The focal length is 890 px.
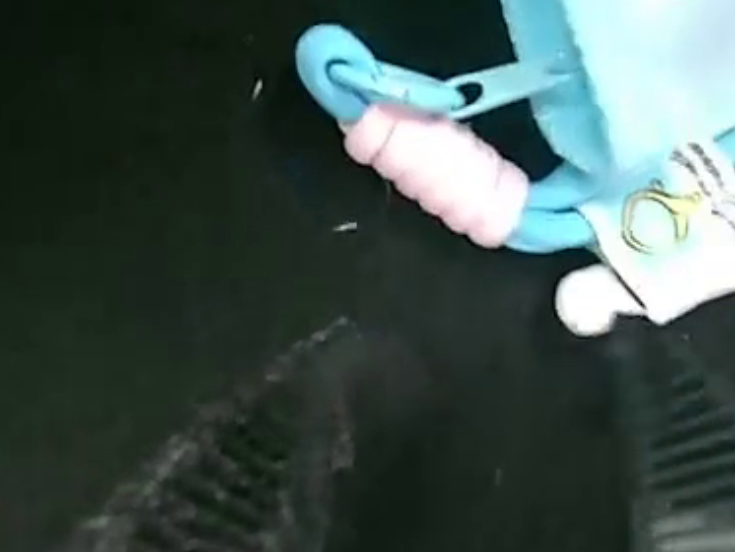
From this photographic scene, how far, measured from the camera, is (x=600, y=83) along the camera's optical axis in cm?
12.6

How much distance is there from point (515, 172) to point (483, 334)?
3.3 cm

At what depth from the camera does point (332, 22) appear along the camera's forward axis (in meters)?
0.154

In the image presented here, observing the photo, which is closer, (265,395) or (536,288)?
(265,395)

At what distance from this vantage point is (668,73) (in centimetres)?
15.9

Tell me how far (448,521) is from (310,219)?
2.52 inches

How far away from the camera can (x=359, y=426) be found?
0.168 metres

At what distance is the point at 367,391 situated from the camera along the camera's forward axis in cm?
16.7

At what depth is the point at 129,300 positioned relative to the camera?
15.7cm

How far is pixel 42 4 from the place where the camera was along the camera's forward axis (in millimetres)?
147

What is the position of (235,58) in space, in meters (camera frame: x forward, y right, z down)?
(0.152, -0.022, -0.037)

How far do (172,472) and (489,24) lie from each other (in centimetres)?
9.8

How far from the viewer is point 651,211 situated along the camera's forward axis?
161 mm

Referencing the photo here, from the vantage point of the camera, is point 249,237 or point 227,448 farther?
point 249,237

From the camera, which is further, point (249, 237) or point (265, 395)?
point (249, 237)

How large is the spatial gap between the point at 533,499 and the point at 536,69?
0.282 ft

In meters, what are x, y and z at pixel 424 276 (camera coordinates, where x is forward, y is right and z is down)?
(0.165, 0.011, 0.000)

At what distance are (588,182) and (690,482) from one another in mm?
73

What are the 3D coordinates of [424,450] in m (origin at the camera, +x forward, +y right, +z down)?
(0.170, 0.011, 0.033)

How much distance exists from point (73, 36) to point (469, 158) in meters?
0.067

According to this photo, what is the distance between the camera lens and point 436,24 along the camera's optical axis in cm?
15.7
